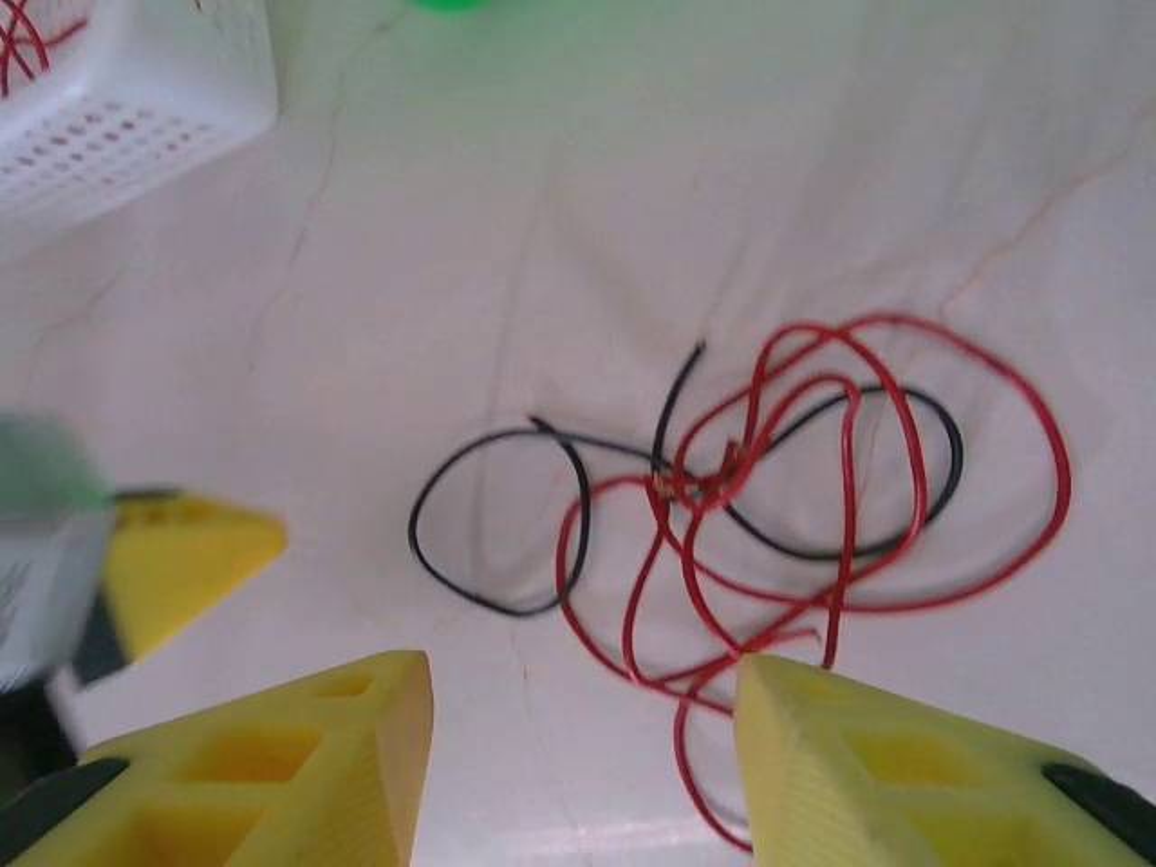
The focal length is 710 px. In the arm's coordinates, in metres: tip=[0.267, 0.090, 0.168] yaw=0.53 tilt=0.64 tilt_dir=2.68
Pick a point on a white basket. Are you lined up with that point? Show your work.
White basket: pixel (158, 85)
Going straight down, the gripper lands at: (757, 560)
Error right in the image ≈ -0.194 m
Error up in the image ≈ 0.166 m
Image right, in the arm's axes = (cos(yaw), sin(yaw)) = (cos(0.53), sin(0.53)) = (0.863, 0.506)
Image up, in the arm's axes = (-sin(yaw), cos(yaw)) = (-0.506, 0.863)
Move = error right * image right + error up * image up = -0.194 * (0.863, 0.506) + 0.166 * (-0.506, 0.863) = (-0.251, 0.045) m
New position = tip + move = (0.267, 0.090) + (-0.251, 0.045) = (0.016, 0.135) m
Distance to move = sqrt((-0.251)^2 + 0.045^2) = 0.255 m
Lined up (within 0.02 m)? 0.255 >= 0.02, so no
